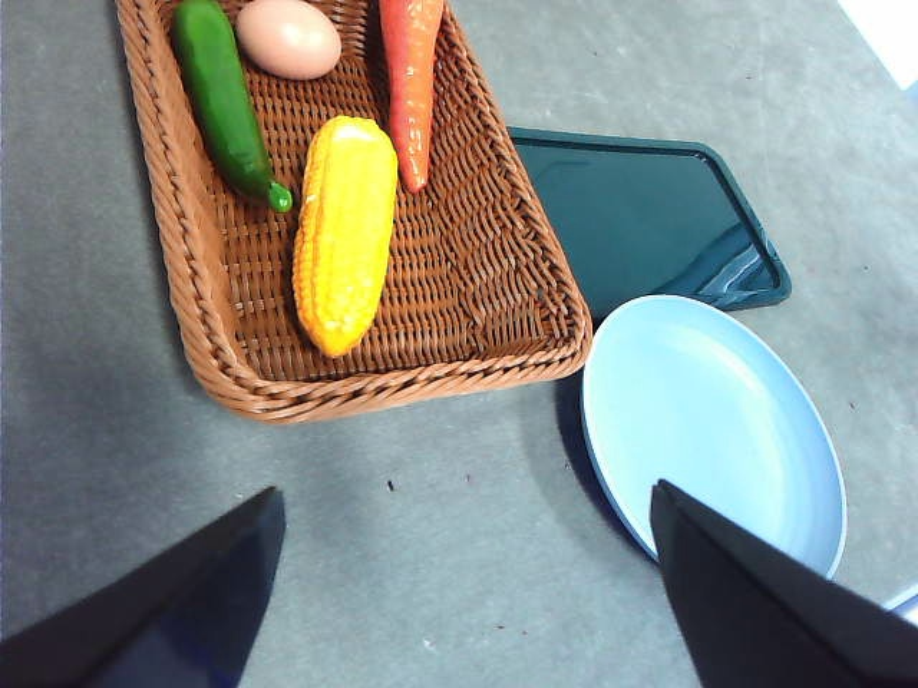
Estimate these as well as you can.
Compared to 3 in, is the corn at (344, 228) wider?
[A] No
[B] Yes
A

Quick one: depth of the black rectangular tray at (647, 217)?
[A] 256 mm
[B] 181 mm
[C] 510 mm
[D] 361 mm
C

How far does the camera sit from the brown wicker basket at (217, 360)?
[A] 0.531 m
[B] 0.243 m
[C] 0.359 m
B

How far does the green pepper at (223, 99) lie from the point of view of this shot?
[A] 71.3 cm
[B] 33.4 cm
B

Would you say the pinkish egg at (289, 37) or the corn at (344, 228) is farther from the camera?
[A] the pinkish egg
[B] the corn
A

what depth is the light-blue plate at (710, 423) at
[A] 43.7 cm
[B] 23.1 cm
A

